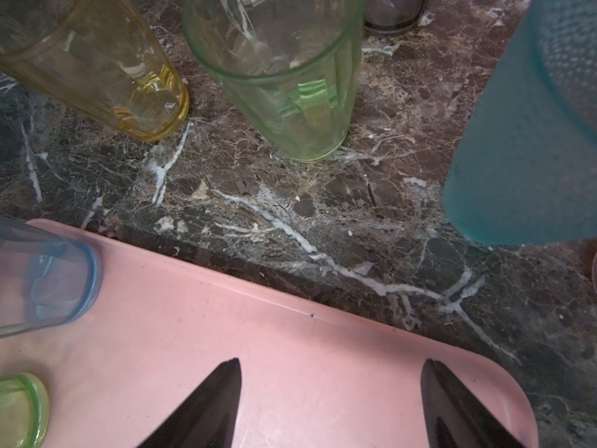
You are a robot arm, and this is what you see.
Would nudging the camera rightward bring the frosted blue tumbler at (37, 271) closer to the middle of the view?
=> No.
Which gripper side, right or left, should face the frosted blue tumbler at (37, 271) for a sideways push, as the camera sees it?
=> Left.
